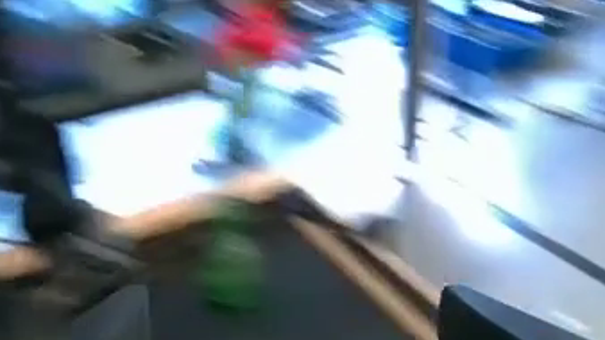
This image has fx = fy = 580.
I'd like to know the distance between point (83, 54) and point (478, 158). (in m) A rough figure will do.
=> 2.5
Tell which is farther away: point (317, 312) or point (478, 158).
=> point (478, 158)
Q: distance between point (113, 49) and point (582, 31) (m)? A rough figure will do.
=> 4.2
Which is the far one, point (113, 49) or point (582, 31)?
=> point (582, 31)
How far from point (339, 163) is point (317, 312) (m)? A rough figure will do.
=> 2.5
